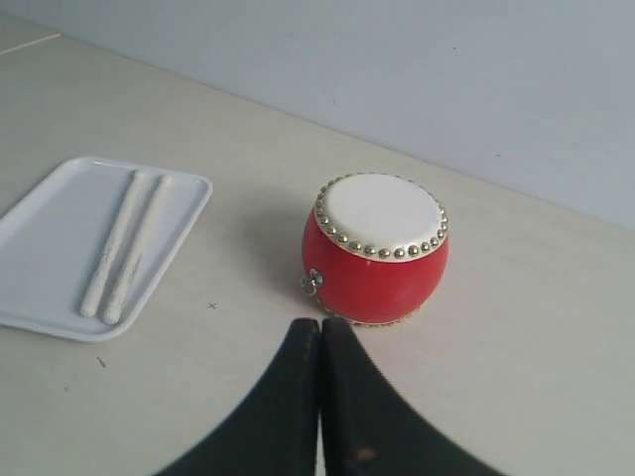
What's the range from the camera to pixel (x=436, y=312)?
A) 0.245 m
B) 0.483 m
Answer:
B
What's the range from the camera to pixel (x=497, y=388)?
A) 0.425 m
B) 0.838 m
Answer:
A
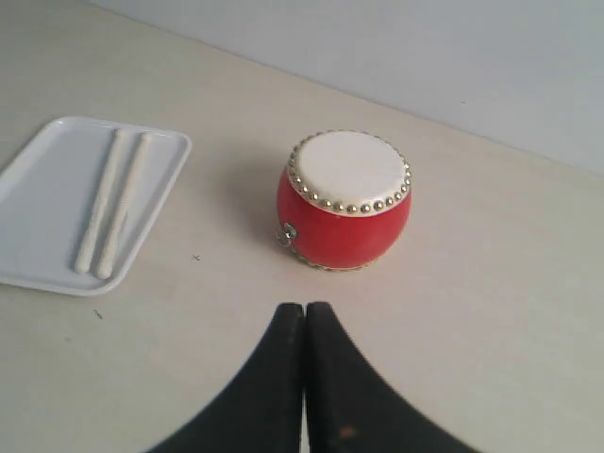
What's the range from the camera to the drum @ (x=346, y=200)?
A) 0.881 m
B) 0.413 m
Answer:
B
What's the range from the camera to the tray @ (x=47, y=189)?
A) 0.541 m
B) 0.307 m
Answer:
A
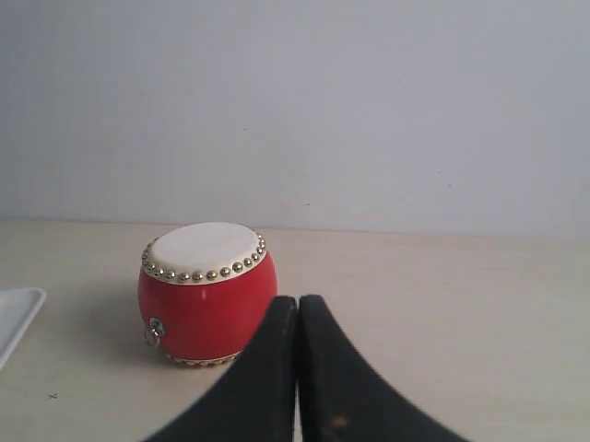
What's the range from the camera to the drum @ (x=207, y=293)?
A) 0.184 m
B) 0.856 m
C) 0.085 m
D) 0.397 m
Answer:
D
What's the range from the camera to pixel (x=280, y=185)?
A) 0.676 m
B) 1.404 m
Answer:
A
